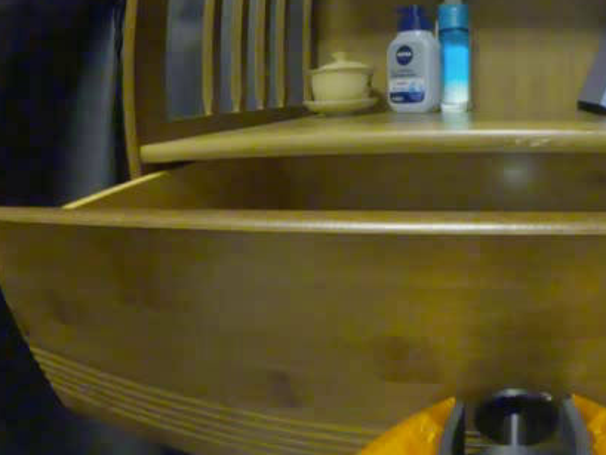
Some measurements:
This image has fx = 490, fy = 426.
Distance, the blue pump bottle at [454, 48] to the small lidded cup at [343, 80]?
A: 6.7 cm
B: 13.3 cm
B
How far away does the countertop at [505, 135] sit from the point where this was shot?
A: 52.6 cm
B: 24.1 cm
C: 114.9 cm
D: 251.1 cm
B
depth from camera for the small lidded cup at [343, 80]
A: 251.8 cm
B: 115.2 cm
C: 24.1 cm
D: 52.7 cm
D
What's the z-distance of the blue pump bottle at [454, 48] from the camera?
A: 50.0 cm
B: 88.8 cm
A
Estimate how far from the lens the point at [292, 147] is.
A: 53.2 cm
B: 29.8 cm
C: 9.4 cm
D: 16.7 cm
B
